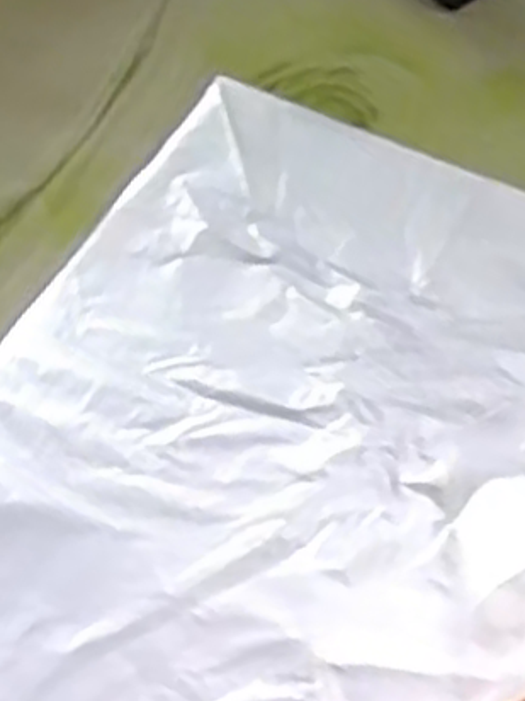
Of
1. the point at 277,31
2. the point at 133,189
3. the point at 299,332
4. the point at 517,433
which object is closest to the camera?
the point at 517,433

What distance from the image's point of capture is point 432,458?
16.78 inches

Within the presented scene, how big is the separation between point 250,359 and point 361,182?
0.104m

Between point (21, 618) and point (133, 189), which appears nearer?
point (21, 618)

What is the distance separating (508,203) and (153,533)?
214mm

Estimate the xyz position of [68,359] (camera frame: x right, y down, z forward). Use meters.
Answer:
(-0.079, 0.004, 0.471)

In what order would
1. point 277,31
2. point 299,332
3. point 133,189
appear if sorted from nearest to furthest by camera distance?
point 299,332 < point 133,189 < point 277,31

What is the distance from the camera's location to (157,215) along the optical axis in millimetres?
509

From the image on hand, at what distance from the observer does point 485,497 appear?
396 mm

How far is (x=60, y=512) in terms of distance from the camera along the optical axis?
1.415 feet

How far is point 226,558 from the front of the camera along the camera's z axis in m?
0.416

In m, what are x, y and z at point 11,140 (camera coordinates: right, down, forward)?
(-0.116, -0.096, 0.535)

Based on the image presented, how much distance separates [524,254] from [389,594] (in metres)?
0.164

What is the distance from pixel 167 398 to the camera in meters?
0.458

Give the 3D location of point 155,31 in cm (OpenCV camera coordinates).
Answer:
(-5.3, -15.8, 57.9)

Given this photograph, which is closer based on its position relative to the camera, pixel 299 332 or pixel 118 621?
pixel 118 621

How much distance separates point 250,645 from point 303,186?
0.701ft

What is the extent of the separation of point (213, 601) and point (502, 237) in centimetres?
20.0

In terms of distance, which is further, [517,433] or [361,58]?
[361,58]

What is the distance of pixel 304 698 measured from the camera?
382 millimetres

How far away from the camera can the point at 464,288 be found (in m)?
0.474

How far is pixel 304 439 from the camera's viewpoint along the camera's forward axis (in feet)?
1.442

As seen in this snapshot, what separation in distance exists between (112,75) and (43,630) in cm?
28.0
